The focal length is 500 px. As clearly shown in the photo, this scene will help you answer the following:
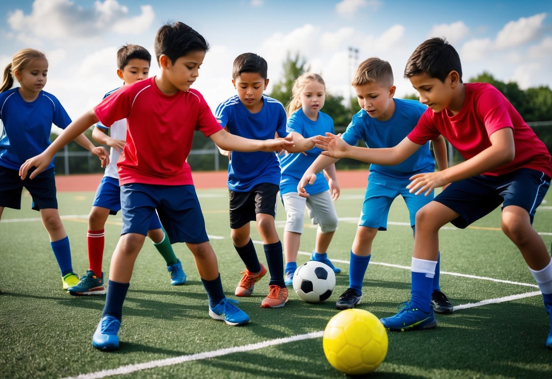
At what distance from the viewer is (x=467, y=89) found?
3.24 meters

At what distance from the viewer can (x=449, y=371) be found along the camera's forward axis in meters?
2.57

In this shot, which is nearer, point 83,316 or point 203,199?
point 83,316

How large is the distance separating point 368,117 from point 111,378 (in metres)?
2.82

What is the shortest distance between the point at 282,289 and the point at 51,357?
183cm

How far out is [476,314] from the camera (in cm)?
362

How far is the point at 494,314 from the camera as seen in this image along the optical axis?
362cm

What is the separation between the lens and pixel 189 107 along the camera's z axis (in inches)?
135

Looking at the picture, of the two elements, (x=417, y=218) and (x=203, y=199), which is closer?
(x=417, y=218)

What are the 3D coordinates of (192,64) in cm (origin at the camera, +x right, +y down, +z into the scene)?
(-55, -83, 332)

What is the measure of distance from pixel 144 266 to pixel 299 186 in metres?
2.67

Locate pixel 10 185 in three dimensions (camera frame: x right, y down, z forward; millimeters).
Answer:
(-2475, -36, 4652)

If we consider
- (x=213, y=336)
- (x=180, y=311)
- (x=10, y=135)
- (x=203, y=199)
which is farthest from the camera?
(x=203, y=199)

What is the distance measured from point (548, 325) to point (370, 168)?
5.83ft

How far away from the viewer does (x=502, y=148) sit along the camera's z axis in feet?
9.42

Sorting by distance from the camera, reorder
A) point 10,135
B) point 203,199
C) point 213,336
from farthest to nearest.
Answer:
point 203,199, point 10,135, point 213,336

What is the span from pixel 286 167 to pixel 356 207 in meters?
7.43

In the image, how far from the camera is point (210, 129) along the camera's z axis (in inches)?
140

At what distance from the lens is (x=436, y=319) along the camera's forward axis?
3.58 meters

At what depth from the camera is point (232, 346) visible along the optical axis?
302 centimetres

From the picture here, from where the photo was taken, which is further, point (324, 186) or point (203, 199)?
point (203, 199)

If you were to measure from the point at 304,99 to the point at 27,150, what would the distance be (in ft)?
9.06

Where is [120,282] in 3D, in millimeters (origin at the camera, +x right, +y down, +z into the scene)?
(-991, 594, 3191)
